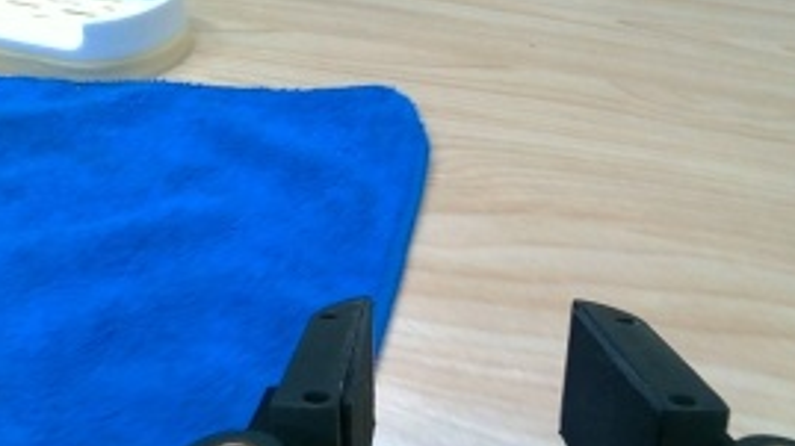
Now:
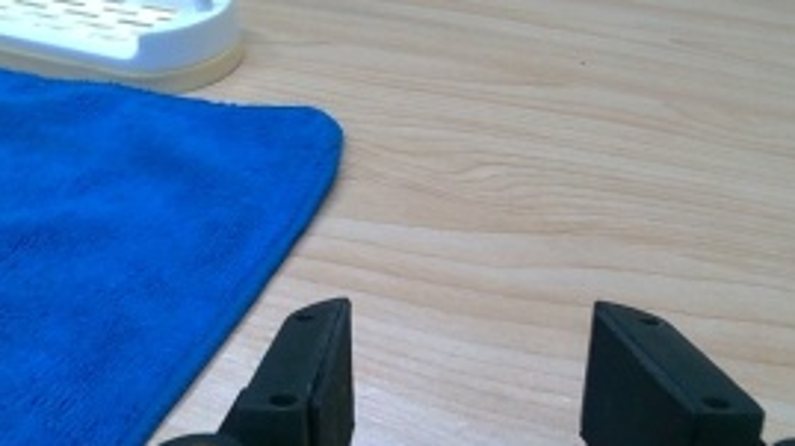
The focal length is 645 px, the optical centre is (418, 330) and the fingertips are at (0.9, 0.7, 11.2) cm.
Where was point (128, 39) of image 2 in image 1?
[72, 29]
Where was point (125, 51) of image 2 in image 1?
[70, 42]
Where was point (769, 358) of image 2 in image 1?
[712, 327]
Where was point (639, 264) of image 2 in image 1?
[588, 240]
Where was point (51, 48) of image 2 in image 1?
out of view
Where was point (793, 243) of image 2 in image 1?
[735, 216]
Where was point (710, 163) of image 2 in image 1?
[656, 141]
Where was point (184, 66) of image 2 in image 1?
[134, 55]
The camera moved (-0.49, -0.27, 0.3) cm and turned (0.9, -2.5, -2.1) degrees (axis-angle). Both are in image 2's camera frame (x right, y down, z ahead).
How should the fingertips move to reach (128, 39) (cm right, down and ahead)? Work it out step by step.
In image 1: (72, 29)
Lens distortion: small
Without the rotation = (72, 29) rotated by (-0.9, 2.5, 2.1) degrees = (120, 36)
Disparity in x = 120 − 128 = -8 px, too small to triangulate
Depth by eye ≈ 28.1 cm
Right of the camera ≈ -12.8 cm
Down from the camera ≈ -12.8 cm
From the fingertips = (right, down, depth) − fingertips = (-12.8, -12.8, 28.1) − (0.9, 0.7, 11.2) = (-13.7, -13.5, 16.9) cm
Between the fingers? no
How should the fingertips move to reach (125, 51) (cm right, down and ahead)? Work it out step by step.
In image 1: (70, 42)
Lens distortion: small
Without the rotation = (70, 42) rotated by (-0.9, 2.5, 2.1) degrees = (118, 48)
Disparity in x = 118 − 125 = -7 px, too small to triangulate
Depth by eye ≈ 26.2 cm
Right of the camera = (x − centre x) × depth / focal length = (125 − 418) × 26.2 / 645 = -11.9 cm
Down from the camera = (y − centre y) × depth / focal length = (51 − 330) × 26.2 / 645 = -11.3 cm
From the fingertips = (right, down, depth) − fingertips = (-11.9, -11.3, 26.2) − (0.9, 0.7, 11.2) = (-12.8, -12.0, 15.0) cm
Between the fingers? no
